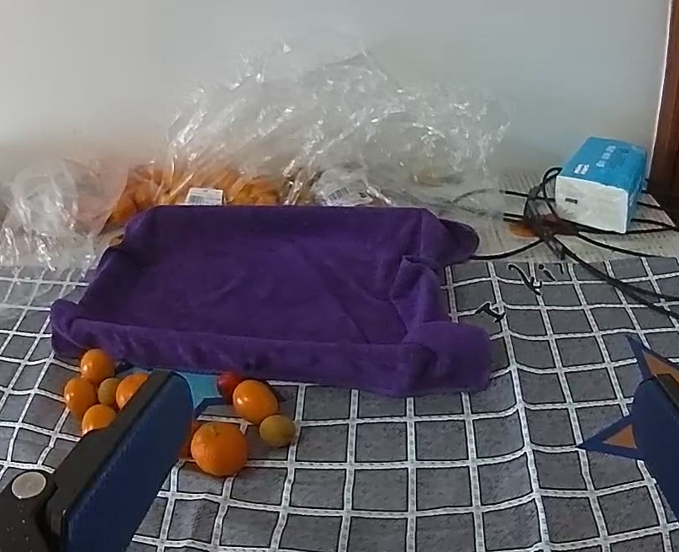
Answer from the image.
**Find the distance between the spot at [201, 299] and the camera. (in centimetres) No need to be exact.**
approx. 50 cm

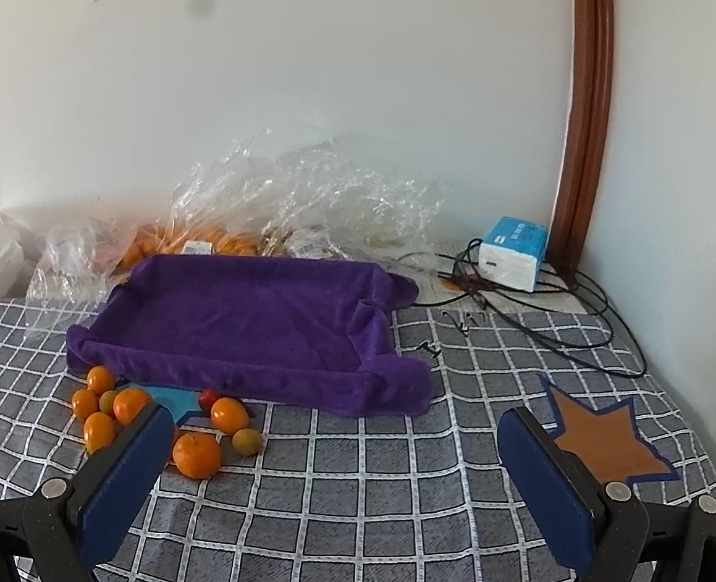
**Find the distance between the spot at [111, 438] and the camera. (in centimetres) No need to be exact.**
approx. 27 cm

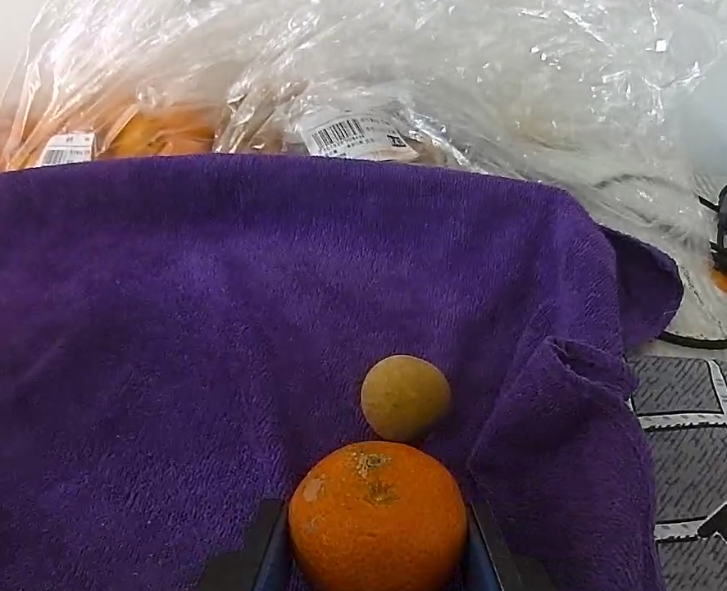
**Find the distance between the spot at [106, 244] and the camera. (in centimetres) No need to be exact.**
approx. 22 cm

